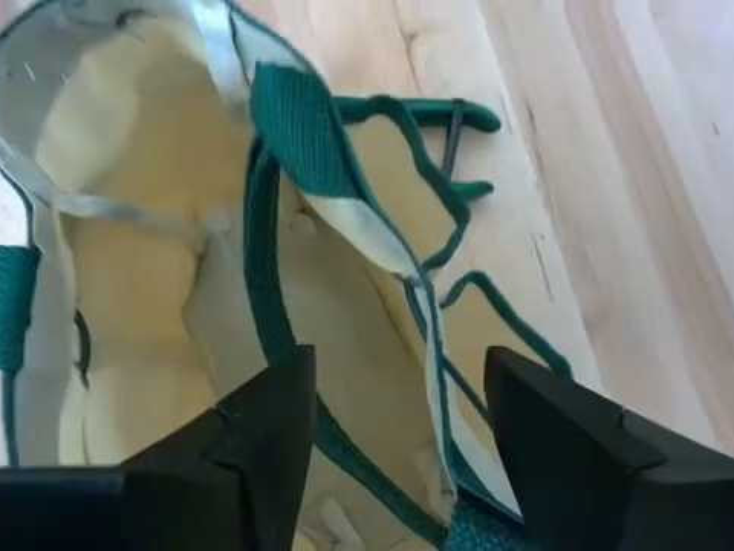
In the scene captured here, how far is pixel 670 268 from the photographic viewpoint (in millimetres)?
252

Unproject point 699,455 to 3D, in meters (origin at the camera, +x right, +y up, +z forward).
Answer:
(0.042, -0.023, 0.062)

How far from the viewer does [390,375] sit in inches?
9.47

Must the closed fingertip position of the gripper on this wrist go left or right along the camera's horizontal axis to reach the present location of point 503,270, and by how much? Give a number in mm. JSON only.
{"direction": "right", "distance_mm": 61}

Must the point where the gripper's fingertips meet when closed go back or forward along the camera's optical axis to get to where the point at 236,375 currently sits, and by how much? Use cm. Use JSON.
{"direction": "forward", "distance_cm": 13.2}

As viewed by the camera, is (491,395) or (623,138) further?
(623,138)

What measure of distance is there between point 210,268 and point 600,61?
0.233 metres

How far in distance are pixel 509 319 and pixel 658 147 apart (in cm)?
12.1

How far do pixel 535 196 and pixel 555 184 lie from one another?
0.041ft

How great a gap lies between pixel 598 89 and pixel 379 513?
0.245 m

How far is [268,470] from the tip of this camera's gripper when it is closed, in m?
0.046

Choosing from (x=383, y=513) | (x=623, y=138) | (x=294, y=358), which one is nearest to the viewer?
(x=294, y=358)

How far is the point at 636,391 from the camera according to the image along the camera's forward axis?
244mm

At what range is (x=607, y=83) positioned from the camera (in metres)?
0.265

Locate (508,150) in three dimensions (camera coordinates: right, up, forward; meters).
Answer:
(0.074, 0.065, 0.260)

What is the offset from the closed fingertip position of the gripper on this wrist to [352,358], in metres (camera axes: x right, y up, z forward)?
(-0.015, -0.020, 0.131)

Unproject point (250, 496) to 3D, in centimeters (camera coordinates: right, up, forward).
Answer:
(-1.5, -2.8, 6.2)

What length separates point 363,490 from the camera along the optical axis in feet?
0.774

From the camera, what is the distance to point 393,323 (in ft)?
0.794

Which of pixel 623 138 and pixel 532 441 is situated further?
pixel 623 138

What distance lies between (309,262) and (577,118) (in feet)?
0.524

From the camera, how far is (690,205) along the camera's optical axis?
0.257m

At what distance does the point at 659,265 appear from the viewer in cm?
25.2

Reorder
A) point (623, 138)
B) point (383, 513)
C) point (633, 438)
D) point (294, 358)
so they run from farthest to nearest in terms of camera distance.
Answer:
point (623, 138)
point (383, 513)
point (294, 358)
point (633, 438)

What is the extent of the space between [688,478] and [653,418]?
0.725 ft

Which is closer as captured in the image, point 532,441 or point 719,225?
point 532,441

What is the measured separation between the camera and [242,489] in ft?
0.193
